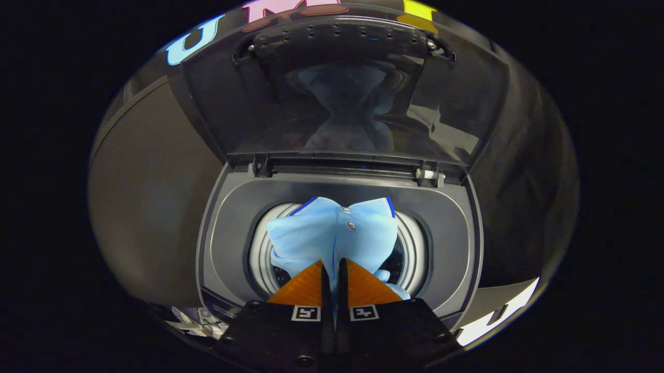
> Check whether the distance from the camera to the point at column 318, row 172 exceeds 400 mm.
Nope.
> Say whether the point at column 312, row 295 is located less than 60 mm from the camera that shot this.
Nope.
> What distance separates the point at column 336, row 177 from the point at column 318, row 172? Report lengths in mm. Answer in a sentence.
Between the point at column 336, row 177 and the point at column 318, row 172, the distance is 32 mm.
